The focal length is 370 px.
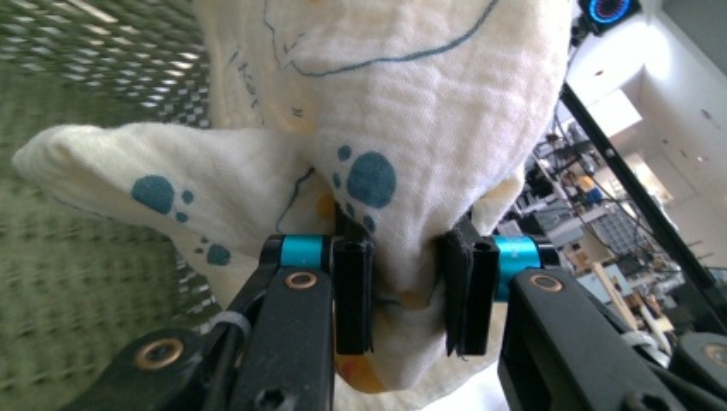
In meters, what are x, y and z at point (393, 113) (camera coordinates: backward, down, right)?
(-0.083, -0.020, 0.007)

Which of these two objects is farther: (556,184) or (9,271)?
(556,184)

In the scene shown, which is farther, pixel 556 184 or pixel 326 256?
pixel 556 184

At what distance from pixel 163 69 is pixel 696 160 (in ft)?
17.517

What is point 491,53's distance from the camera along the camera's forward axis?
8.1 cm

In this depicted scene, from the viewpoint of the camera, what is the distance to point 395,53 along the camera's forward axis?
0.083 m

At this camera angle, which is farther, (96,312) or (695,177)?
(695,177)

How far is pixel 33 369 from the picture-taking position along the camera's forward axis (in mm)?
166

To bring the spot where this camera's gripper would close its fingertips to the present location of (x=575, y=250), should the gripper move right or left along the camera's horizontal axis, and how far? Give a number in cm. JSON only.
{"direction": "right", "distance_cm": 245.3}

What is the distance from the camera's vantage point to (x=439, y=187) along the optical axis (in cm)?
8.7

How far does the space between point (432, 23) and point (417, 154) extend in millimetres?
29

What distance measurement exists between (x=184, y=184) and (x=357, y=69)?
50mm

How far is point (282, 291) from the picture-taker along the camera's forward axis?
6.8 centimetres

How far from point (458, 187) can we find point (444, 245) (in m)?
0.015

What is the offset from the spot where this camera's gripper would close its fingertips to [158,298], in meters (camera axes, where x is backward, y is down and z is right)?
(-0.109, 0.049, -0.133)

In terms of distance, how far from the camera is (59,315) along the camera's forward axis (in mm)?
182

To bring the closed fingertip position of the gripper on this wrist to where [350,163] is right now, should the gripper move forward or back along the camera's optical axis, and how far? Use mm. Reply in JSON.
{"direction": "back", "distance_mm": 28}

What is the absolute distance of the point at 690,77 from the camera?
12.698 feet

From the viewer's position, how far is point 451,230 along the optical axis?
0.091 m

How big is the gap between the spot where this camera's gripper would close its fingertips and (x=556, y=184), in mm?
4661

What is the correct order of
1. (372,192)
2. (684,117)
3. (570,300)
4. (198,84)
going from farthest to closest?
(684,117) → (198,84) → (372,192) → (570,300)

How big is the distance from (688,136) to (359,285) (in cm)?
539.4

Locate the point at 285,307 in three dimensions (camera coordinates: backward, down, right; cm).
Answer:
(-6.4, 1.7, -1.3)

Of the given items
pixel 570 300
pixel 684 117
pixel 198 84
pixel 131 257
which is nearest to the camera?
pixel 570 300

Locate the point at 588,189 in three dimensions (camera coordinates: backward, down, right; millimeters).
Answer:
(-4090, -181, 2490)

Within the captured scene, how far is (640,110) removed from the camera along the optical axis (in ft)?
14.324
